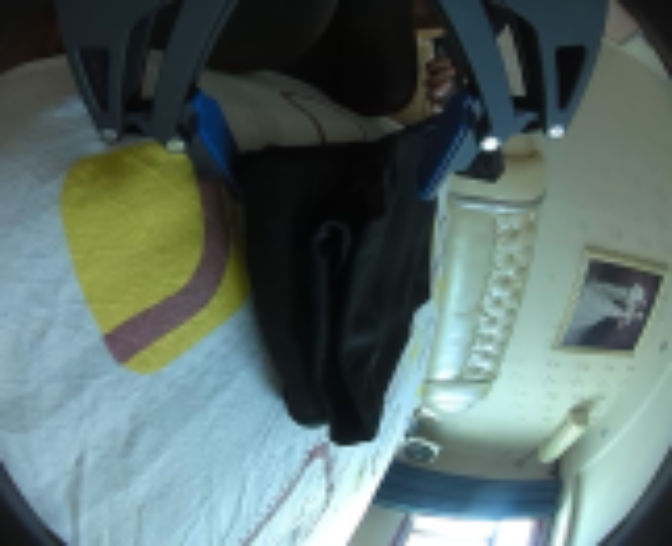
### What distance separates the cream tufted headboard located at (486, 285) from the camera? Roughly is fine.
Estimated at 1241 millimeters.

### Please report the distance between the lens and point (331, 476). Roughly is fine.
I'd say 273 millimeters.

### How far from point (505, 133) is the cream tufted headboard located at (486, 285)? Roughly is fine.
It comes to 1432 millimeters.

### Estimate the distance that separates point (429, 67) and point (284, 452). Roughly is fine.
About 437 millimeters apart.

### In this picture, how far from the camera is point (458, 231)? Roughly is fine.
Roughly 1166 millimeters from the viewpoint.

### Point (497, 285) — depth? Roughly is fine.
Roughly 1225 millimeters from the viewpoint.

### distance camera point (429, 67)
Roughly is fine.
About 238 millimeters from the camera.

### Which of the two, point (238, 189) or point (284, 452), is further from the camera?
Point (284, 452), it's more distant.

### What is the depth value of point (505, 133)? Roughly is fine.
Somewhere near 60 millimeters.

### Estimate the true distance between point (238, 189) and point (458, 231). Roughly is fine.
I'd say 1266 millimeters.

